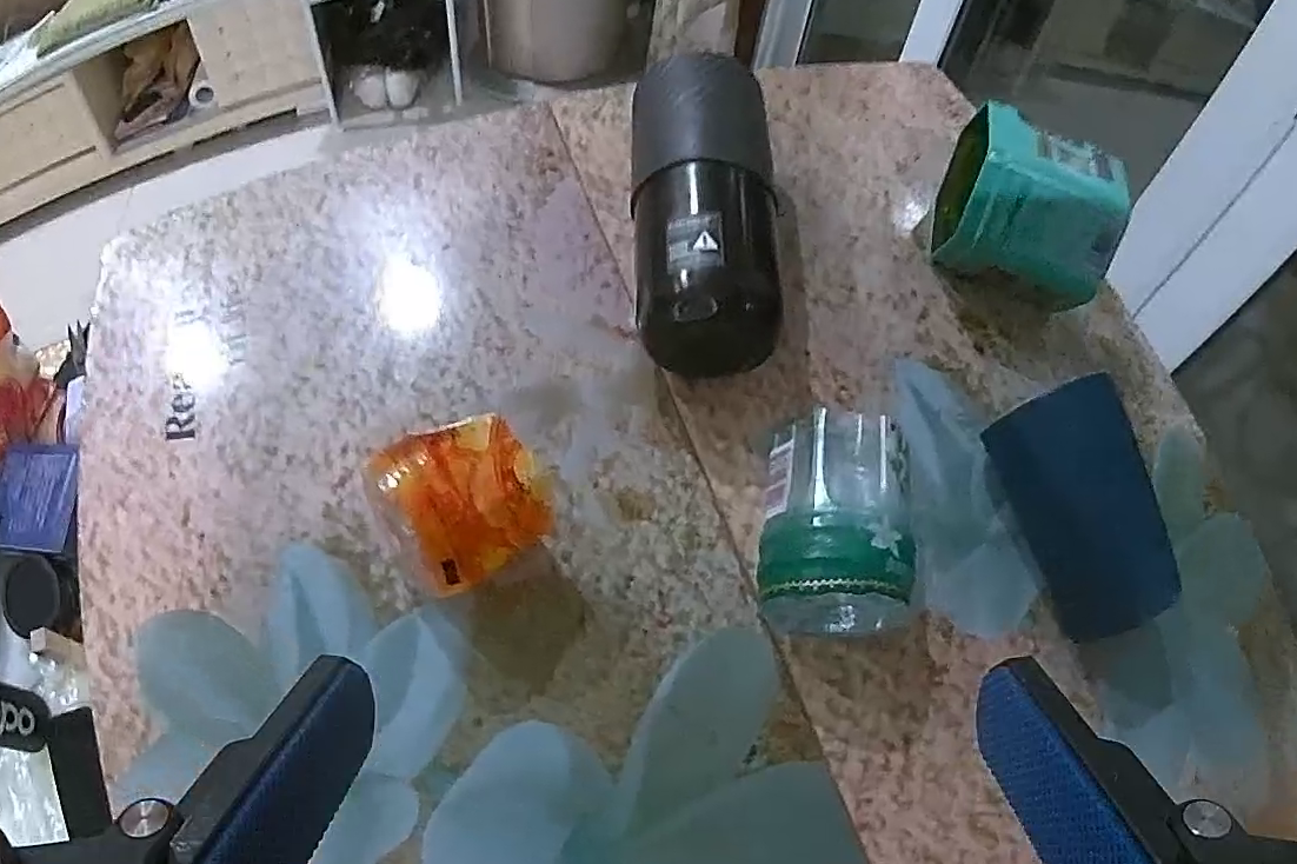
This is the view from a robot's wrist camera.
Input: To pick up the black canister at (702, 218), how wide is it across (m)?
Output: Looks like 0.070 meters.
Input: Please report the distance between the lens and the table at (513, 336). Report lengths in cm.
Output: The camera is 36.3 centimeters from the table at (513, 336).
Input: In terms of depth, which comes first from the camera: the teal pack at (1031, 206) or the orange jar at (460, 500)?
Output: The orange jar is nearer the lens.
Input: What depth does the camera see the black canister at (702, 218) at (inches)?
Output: 12.5 inches.
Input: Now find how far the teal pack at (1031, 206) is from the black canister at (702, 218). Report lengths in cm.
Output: About 18.2 centimeters apart.
